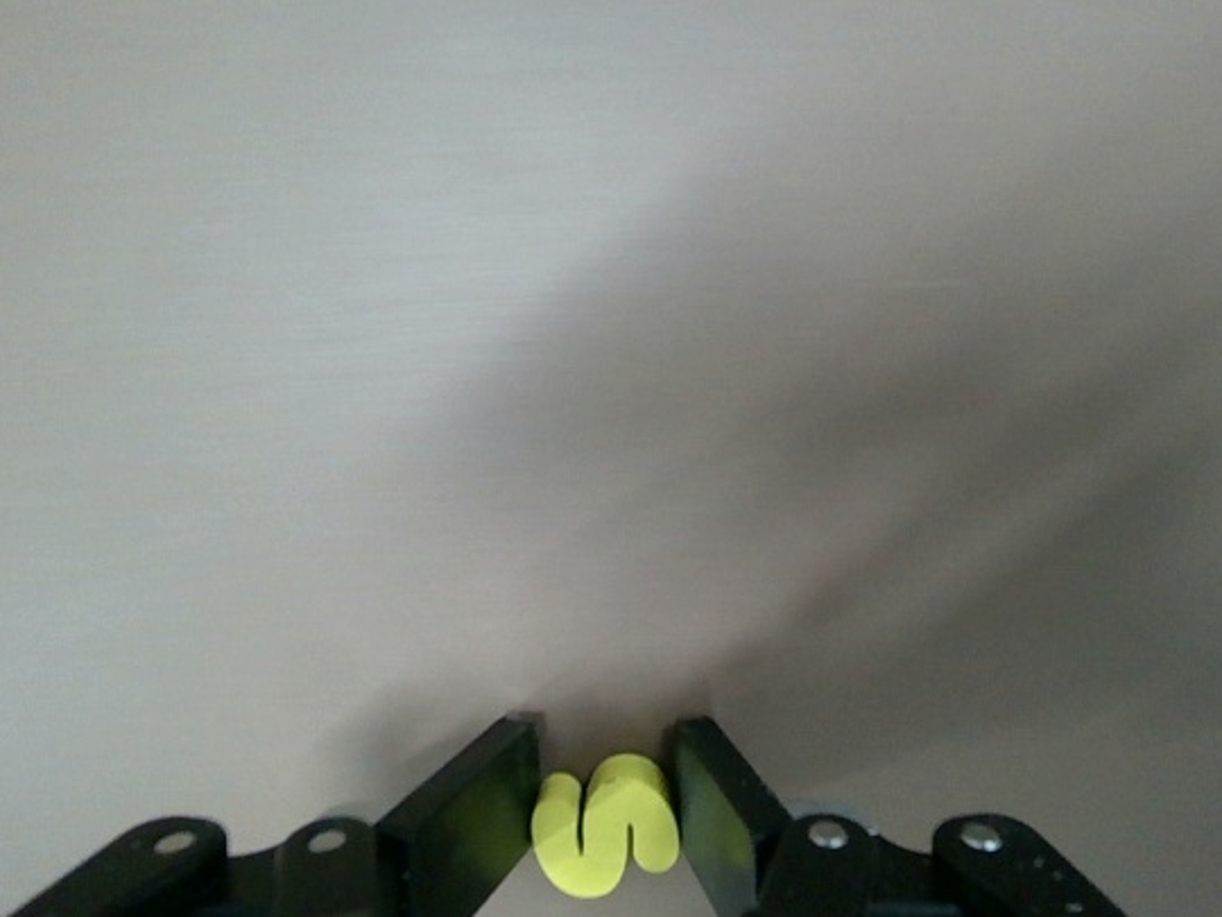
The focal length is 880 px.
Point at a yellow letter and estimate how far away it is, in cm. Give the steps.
Position in the image: (578, 843)
Opposite edges: (535, 846), (670, 808)
Size in pixels = √((670 − 535)² + (846 − 808)²) = 140 px
True size ≈ 2.2 cm
Distance = focal length × true size / size in pixels = 880 × 2.2 / 140 = 13.8 cm
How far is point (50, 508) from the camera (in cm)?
15.0
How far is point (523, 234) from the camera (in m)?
0.14
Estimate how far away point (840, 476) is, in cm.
14.3
